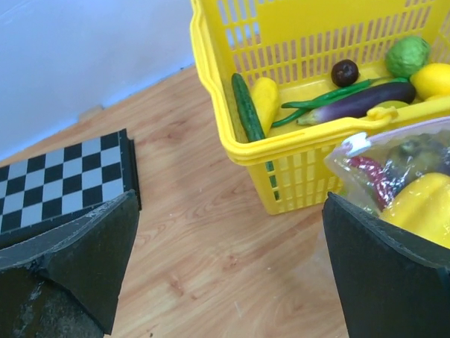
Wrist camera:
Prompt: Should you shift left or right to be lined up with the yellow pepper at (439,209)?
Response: Right.

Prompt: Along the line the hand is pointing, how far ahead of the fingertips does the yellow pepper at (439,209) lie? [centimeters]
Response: 4.2 centimeters.

